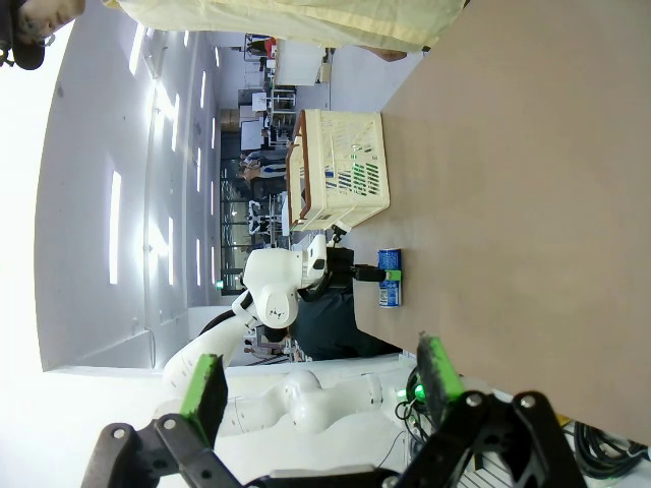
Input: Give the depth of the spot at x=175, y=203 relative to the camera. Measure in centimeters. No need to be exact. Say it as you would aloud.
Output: Four hundred fifty-one centimetres.
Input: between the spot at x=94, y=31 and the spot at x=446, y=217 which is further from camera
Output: The spot at x=94, y=31.
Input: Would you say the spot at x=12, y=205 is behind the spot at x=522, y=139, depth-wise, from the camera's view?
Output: Yes.
